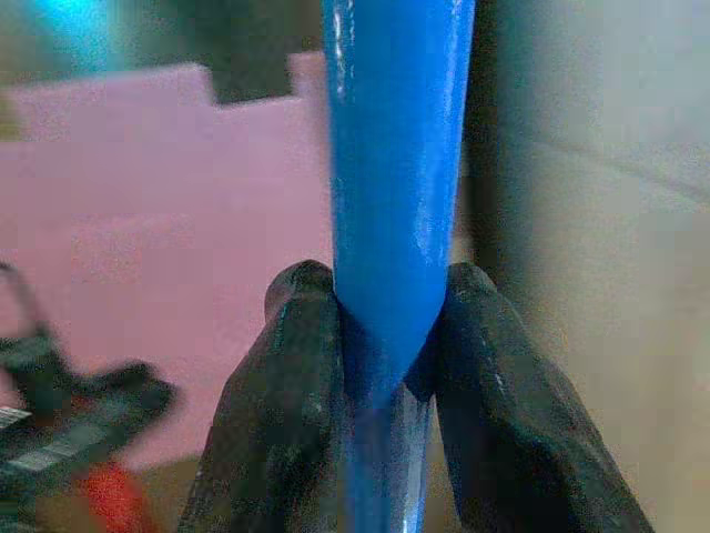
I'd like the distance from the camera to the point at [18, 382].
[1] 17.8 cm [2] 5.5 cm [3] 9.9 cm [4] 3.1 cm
[1] 17.8 cm
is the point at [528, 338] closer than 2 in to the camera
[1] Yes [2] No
[2] No
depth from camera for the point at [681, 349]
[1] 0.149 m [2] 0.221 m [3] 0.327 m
[3] 0.327 m
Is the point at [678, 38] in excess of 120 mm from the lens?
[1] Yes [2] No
[1] Yes
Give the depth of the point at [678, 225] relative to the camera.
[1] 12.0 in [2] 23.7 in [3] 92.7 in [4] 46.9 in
[1] 12.0 in
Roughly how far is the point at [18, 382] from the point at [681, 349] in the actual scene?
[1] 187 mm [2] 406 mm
[2] 406 mm
